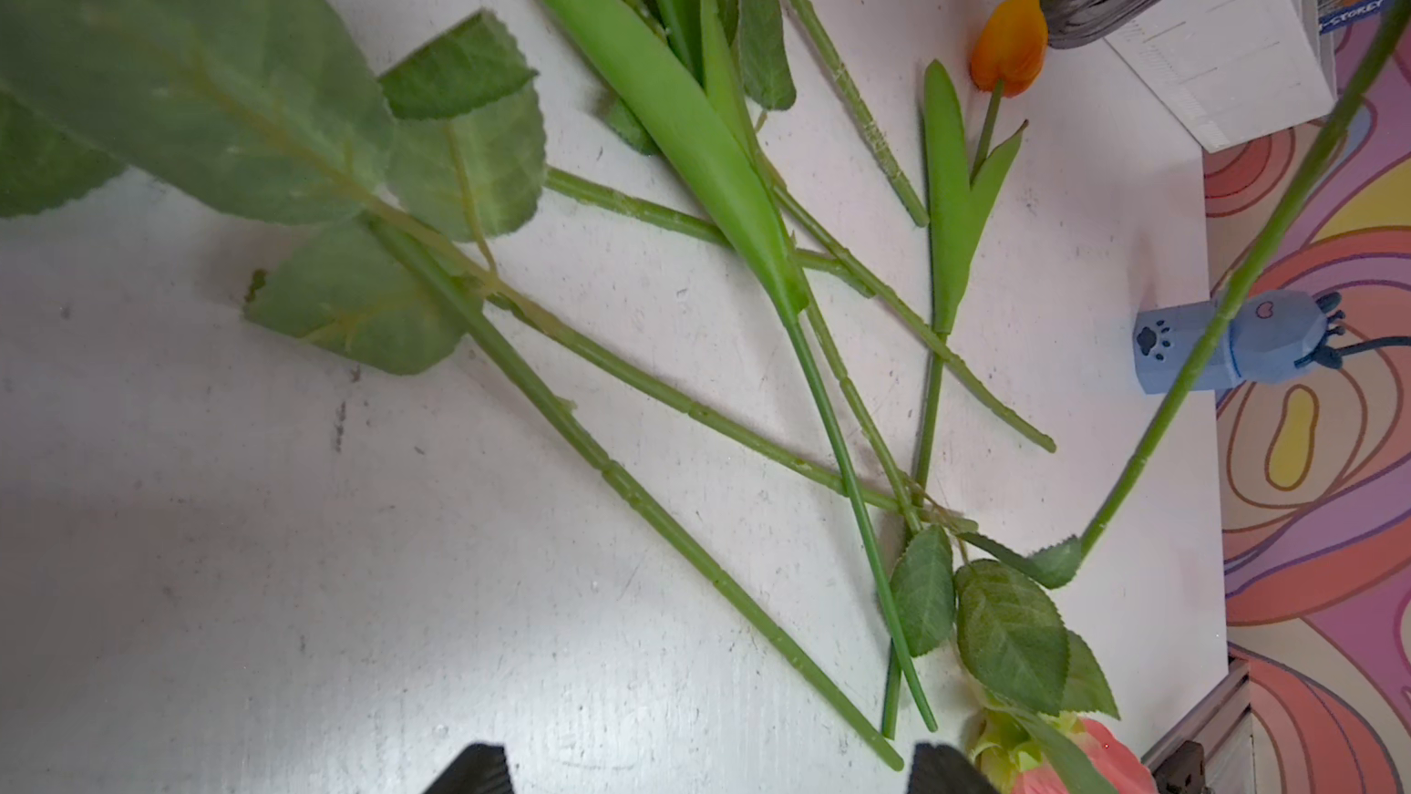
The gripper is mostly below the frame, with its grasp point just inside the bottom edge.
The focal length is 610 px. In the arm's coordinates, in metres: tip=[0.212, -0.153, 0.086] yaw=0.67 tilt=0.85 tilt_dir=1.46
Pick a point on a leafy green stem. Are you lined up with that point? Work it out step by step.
Leafy green stem: pixel (413, 258)
Where the gripper would land if lowered vertically: (515, 671)
Error right in the picture ~ -0.032 m
Error up in the picture ~ 0.088 m
Picture right, in the arm's axes = (cos(yaw), sin(yaw)) = (cos(0.67), sin(0.67)) = (0.784, 0.621)
Picture up, in the arm's axes = (-sin(yaw), cos(yaw)) = (-0.621, 0.784)
Move = error right * picture right + error up * picture up = -0.032 * (0.784, 0.621) + 0.088 * (-0.621, 0.784) = (-0.080, 0.049) m
New position = tip + move = (0.212, -0.153) + (-0.080, 0.049) = (0.132, -0.104) m
Length of the move = sqrt((-0.080)**2 + 0.049**2) = 0.094 m
Lined up (within 0.02 m)? 0.094 >= 0.02, so no
